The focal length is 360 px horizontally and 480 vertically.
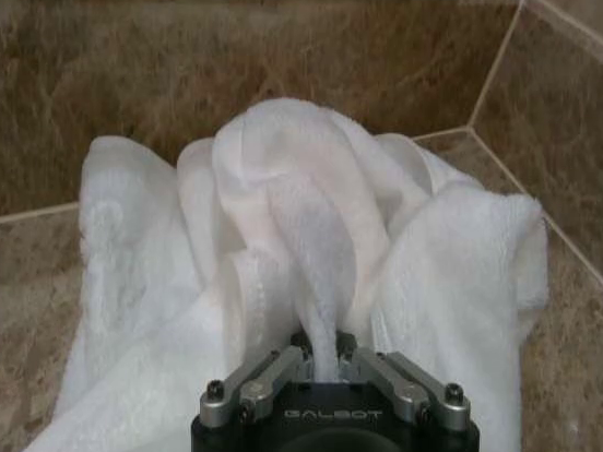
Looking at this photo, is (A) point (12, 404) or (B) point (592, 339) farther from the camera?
(B) point (592, 339)

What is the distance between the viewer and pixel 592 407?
0.262 metres

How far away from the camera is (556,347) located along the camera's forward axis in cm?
28.5

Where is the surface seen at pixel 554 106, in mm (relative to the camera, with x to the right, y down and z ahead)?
(247, -88, 347)

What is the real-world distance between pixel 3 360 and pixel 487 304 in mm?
283

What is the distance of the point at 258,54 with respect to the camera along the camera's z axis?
270 mm

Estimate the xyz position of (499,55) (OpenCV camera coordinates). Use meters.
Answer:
(0.216, -0.139, 0.387)

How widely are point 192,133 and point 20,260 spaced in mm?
137

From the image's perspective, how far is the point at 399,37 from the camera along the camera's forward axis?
1.043 feet

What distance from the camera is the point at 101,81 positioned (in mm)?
235

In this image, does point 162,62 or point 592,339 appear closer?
point 162,62

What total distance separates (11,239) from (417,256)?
278 millimetres

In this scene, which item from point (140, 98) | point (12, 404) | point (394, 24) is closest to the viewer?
point (12, 404)

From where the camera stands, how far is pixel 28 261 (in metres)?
0.252

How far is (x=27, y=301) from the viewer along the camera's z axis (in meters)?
0.238

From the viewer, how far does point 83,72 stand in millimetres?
228

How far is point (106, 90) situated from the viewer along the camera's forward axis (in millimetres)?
239

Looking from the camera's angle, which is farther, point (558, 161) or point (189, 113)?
point (558, 161)

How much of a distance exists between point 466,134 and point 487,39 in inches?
3.34

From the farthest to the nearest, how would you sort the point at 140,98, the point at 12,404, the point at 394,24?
1. the point at 394,24
2. the point at 140,98
3. the point at 12,404

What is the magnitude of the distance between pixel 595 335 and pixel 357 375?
0.257 m

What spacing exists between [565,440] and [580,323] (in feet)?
0.304

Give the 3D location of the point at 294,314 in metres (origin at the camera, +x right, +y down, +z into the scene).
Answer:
(-0.004, 0.035, 0.190)
